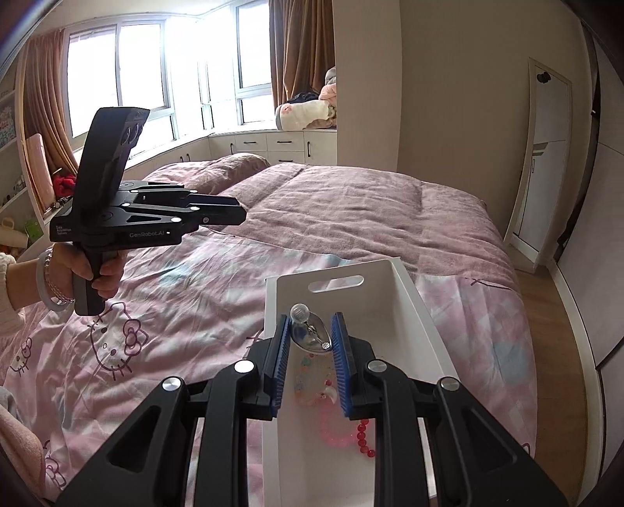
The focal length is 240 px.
tray pixel ... (406,296)
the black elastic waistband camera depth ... Not in the image.
the pink Hello Kitty sheet at (156,312) distance from viewpoint ... 38.3 centimeters.
